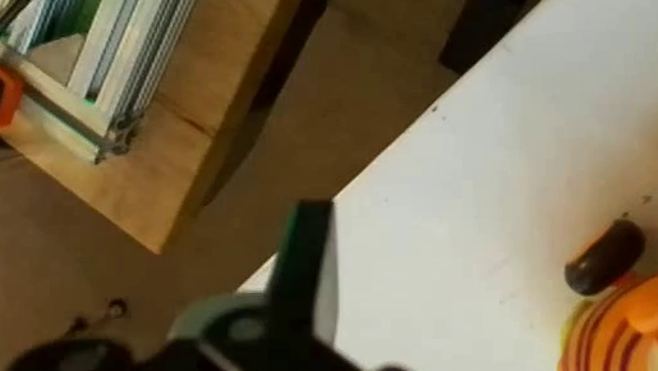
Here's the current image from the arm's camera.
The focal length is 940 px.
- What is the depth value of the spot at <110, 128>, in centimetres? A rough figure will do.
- ~59 cm
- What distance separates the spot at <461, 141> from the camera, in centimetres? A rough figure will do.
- ~32 cm
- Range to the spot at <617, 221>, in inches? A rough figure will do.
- ~12 in
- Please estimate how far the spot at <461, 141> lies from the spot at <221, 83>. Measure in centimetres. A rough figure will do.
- ~29 cm
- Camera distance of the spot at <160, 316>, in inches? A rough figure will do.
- ~64 in
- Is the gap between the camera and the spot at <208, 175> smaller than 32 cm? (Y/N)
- N
